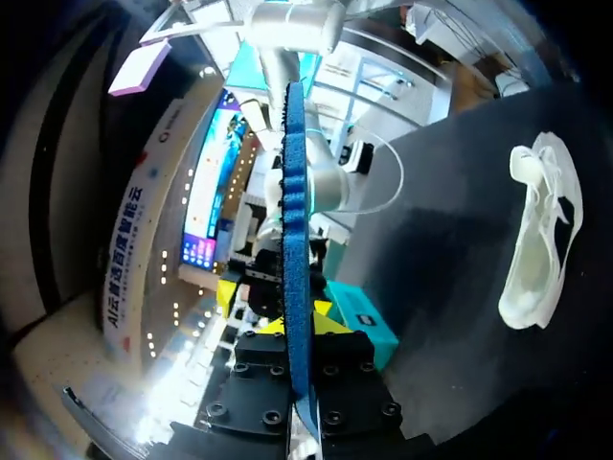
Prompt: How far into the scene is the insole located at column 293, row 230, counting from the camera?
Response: 0.06 m

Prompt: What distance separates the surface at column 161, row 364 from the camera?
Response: 4.56 m

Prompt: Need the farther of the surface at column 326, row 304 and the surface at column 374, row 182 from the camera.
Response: The surface at column 374, row 182

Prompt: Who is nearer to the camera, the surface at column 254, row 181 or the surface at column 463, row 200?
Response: The surface at column 463, row 200

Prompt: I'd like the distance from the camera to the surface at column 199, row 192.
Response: 5.82 m

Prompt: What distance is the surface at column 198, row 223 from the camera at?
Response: 6.04 m

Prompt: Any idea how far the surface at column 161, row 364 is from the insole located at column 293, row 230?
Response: 8.04 m

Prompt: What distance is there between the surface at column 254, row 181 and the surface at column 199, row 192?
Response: 1.85 m

